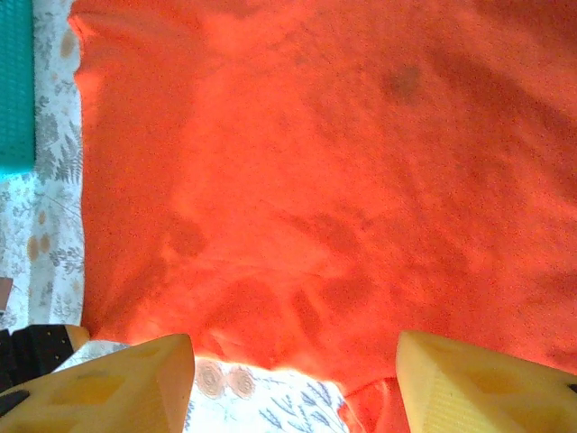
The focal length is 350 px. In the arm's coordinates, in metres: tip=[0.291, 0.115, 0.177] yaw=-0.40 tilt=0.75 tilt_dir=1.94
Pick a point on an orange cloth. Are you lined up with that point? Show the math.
Orange cloth: pixel (321, 178)
Going straight down, the gripper lands at: (425, 284)
Gap right in the image ≈ -0.075 m
Gap up in the image ≈ 0.077 m
Image right, in the arm's axes = (cos(yaw), sin(yaw)) = (cos(-0.40), sin(-0.40)) = (0.921, -0.389)
Image up, in the arm's axes = (-sin(yaw), cos(yaw)) = (0.389, 0.921)
Move = gap right × image right + gap up × image up = -0.075 × (0.921, -0.389) + 0.077 × (0.389, 0.921) = (-0.039, 0.100) m
Target = tip + move = (0.291, 0.115) + (-0.039, 0.100) = (0.252, 0.215) m
Distance to move = √((-0.039)² + 0.100²) = 0.107 m
Lined up (within 0.02 m)? 0.107 ≥ 0.02, so no
